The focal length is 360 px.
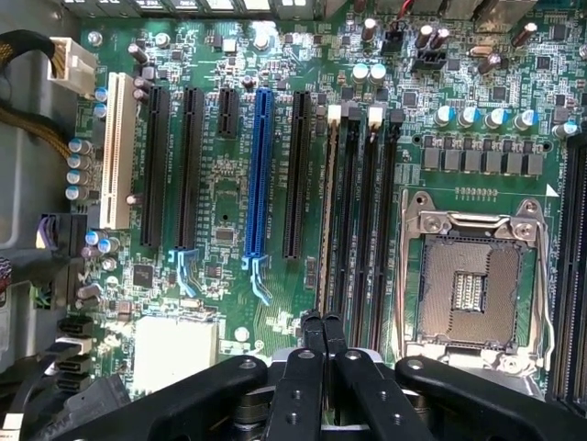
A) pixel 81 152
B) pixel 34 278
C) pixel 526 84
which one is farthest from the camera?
pixel 81 152

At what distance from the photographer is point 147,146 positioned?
20.2 cm

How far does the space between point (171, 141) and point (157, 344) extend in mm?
115

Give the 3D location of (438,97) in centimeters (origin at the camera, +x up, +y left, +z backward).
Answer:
(6.8, -7.8, -19.2)

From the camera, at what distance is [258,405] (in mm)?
97

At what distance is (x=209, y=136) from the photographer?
0.675 feet

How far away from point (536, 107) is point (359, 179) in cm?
9.9

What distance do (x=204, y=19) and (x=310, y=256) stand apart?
14.8 centimetres

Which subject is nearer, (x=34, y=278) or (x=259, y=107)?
(x=34, y=278)

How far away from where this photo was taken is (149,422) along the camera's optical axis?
0.075m

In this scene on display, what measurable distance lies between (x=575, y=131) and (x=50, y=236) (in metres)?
0.268

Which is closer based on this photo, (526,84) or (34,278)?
(34,278)

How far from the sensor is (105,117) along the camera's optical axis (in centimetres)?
20.4

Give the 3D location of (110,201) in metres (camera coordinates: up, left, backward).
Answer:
(0.013, 0.101, -0.198)

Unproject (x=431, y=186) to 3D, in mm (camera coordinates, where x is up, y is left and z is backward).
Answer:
(21, -74, -193)

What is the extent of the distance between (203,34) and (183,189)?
90mm

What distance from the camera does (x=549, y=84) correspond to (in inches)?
7.33

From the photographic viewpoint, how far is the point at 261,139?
19.5cm

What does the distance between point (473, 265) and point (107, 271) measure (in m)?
0.207

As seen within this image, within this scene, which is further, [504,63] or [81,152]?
[81,152]

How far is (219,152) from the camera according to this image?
8.09 inches

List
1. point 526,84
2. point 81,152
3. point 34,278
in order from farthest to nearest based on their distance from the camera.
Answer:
1. point 81,152
2. point 526,84
3. point 34,278

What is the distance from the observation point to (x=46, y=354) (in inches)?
7.72
